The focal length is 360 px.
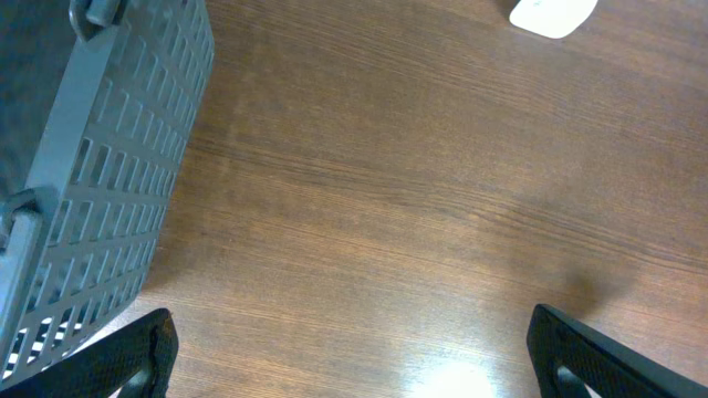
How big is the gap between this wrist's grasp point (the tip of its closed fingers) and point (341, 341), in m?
0.378

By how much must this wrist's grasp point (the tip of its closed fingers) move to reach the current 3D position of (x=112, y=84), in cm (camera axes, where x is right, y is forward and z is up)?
(-14.8, 12.3, 10.5)

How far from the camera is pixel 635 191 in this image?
51.5 centimetres

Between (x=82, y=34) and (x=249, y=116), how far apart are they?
26.2 cm

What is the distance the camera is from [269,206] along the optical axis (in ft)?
1.460

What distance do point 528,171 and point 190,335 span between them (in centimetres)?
48.3

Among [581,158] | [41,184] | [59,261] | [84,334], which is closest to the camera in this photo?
[41,184]

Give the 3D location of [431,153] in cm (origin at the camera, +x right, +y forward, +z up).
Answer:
(10.1, 47.8, 6.2)

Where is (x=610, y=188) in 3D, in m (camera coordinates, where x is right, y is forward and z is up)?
(0.365, 0.510, 0.017)

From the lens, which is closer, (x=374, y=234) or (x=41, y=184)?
(x=41, y=184)

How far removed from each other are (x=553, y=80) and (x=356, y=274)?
1.284 feet

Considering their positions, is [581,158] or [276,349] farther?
[581,158]

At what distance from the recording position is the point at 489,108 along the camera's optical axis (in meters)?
0.493

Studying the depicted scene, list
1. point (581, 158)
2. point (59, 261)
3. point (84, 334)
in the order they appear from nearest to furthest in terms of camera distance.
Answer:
point (59, 261), point (84, 334), point (581, 158)

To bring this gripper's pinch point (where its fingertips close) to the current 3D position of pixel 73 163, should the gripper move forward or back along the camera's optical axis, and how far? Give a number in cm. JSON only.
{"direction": "forward", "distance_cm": 9.9}

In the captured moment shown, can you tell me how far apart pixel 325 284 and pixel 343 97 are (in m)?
0.240

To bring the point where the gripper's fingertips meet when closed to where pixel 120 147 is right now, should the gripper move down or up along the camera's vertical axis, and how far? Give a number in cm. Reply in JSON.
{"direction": "up", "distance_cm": 7.1}

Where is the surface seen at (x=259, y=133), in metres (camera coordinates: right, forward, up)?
(-0.121, 0.450, 0.084)

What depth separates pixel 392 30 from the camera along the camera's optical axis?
18.99 inches

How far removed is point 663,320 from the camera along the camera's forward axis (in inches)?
19.95

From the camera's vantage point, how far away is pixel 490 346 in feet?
1.543

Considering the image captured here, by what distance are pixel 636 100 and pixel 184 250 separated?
663 mm

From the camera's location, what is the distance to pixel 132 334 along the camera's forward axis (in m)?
0.079

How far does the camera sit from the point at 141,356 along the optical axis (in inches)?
3.16

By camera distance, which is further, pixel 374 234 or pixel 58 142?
pixel 374 234

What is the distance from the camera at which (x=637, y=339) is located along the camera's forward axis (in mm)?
499

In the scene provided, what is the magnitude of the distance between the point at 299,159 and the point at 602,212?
430 millimetres
